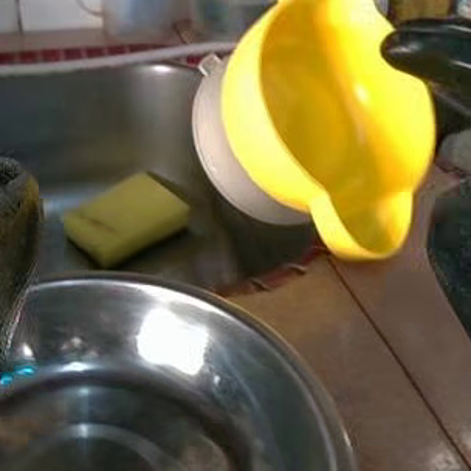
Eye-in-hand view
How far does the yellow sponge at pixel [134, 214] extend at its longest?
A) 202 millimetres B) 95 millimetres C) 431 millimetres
B)
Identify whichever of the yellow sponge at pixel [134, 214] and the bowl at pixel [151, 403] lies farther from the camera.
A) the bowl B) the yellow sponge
B)
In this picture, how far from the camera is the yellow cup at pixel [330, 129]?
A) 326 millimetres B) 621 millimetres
A)
